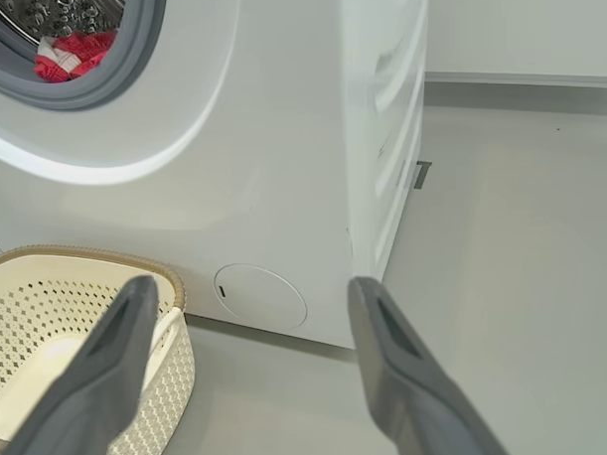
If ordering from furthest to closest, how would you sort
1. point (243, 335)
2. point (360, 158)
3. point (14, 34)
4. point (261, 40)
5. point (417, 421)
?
point (243, 335) > point (14, 34) > point (360, 158) > point (261, 40) > point (417, 421)

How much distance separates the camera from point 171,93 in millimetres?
436

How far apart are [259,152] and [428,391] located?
0.360 meters

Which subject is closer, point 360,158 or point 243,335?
point 360,158

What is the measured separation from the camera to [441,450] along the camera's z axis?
2.92 inches

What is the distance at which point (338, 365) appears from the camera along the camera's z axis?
1.917 ft

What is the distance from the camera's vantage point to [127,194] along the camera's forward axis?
50.7cm

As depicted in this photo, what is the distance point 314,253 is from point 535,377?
0.946ft

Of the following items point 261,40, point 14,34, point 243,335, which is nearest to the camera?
point 261,40

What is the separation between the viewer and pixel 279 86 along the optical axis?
0.386 metres

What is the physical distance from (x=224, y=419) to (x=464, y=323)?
0.314m

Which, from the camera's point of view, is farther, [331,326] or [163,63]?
[331,326]

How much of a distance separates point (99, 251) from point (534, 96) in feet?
2.945

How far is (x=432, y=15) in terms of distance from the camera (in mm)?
930

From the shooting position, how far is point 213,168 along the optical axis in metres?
0.453

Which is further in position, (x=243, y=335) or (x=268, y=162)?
(x=243, y=335)

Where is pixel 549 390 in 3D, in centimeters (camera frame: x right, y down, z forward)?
(26.0, 17.4, 54.4)

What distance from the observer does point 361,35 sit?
1.264 ft

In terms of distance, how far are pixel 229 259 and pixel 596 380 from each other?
1.354 ft

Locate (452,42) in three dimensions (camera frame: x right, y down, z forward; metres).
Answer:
(0.256, -0.324, 0.950)

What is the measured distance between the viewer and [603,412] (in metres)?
0.520

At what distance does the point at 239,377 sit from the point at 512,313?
0.342m

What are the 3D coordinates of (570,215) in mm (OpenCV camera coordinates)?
(382, -16, 773)
